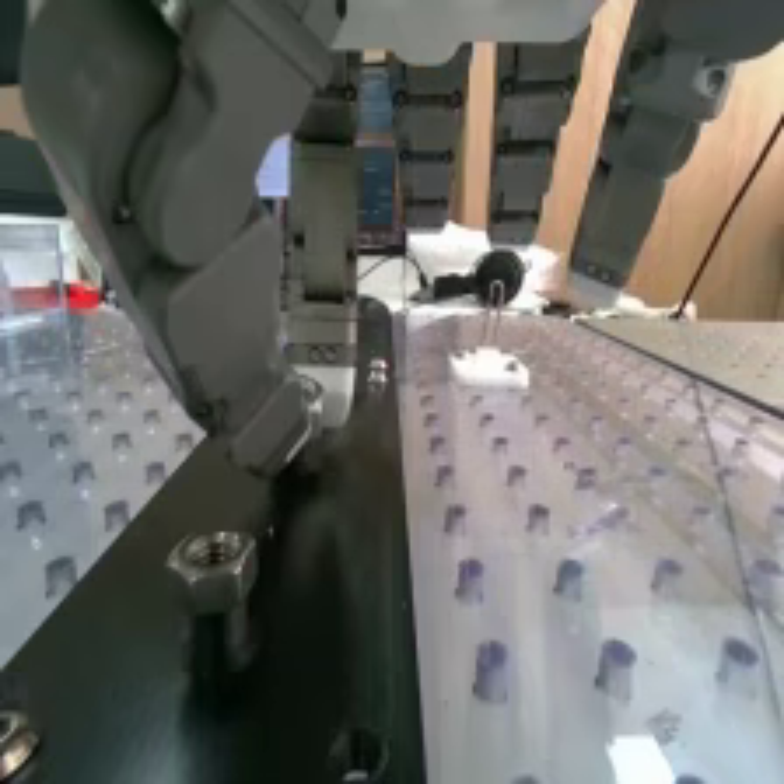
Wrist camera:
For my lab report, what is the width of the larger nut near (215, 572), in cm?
1.3 centimetres wide.
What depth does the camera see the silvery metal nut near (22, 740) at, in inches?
The camera is 2.6 inches from the silvery metal nut near (22, 740).
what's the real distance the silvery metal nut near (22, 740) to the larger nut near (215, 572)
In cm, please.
3.0 centimetres or so.
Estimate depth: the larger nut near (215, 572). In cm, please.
Approximately 7.6 centimetres.
